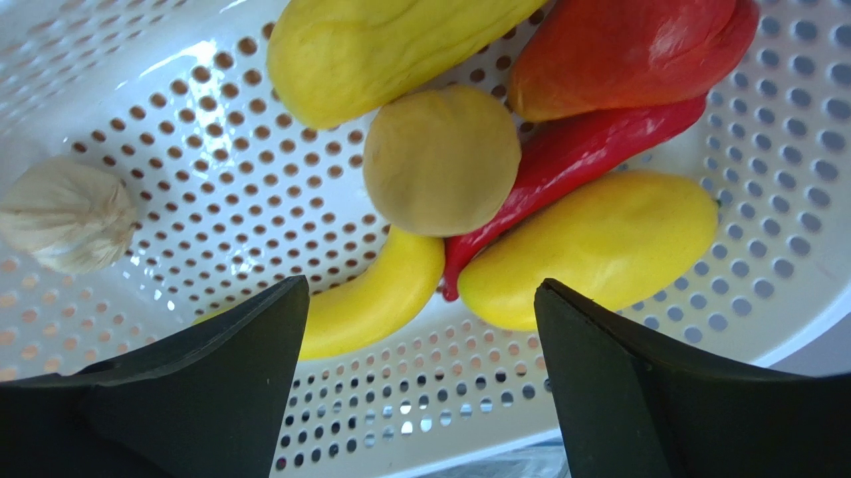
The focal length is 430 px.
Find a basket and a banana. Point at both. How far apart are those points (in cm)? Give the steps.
Basket: pixel (230, 189), depth: about 21.2 cm
Banana: pixel (365, 304), depth: about 21.6 cm
Offset across the image: about 8.8 cm
Depth offset = 21.6 - 21.2 = 0.4 cm
Total distance = sqrt(offset across the image^2 + depth offset^2) = sqrt(8.8^2 + 0.4^2) = 8.8 cm
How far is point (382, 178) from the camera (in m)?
0.164
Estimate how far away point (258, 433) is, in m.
0.107
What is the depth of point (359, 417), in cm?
24.1
